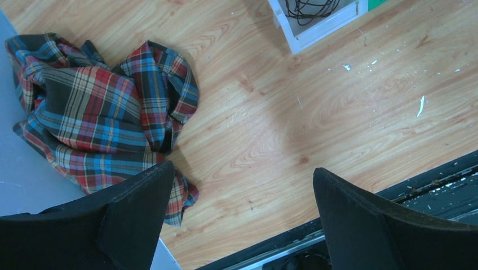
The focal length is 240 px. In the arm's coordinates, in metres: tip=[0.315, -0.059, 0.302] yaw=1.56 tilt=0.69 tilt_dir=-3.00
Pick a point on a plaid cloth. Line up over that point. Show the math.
Plaid cloth: pixel (110, 113)
Where the gripper would land: (265, 116)
Error right in the picture ~ -0.225 m
Error up in the picture ~ 0.010 m
Picture right, in the arm's axes = (cos(yaw), sin(yaw)) = (cos(1.56), sin(1.56)) = (0.011, 1.000)
Picture up, in the arm's axes = (-sin(yaw), cos(yaw)) = (-1.000, 0.011)
Move = error right * picture right + error up * picture up = -0.225 * (0.011, 1.000) + 0.010 * (-1.000, 0.011) = (-0.012, -0.225) m
New position = tip + move = (0.315, -0.059) + (-0.012, -0.225) = (0.303, -0.284) m
Length of the move = sqrt((-0.012)**2 + (-0.225)**2) = 0.225 m
Lined up already (within 0.02 m)? 0.225 >= 0.02, so no
